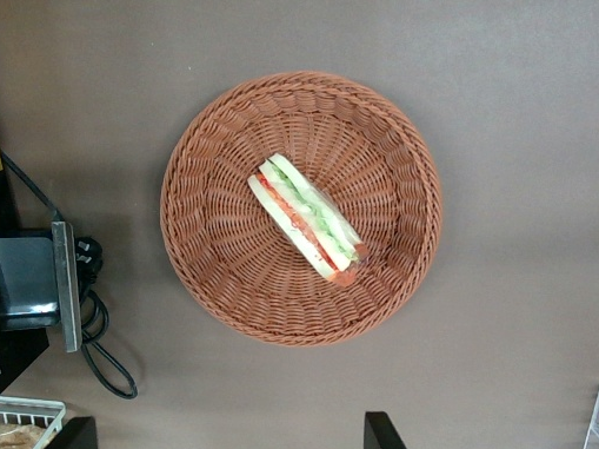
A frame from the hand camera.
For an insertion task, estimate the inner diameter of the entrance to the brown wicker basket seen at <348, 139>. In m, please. around 0.274 metres
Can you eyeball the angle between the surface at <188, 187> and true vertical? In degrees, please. around 29 deg
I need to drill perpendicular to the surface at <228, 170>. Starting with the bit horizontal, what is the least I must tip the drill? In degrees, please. around 89 deg
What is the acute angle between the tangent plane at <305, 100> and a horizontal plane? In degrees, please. around 61 deg
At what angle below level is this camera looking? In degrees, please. around 74 deg
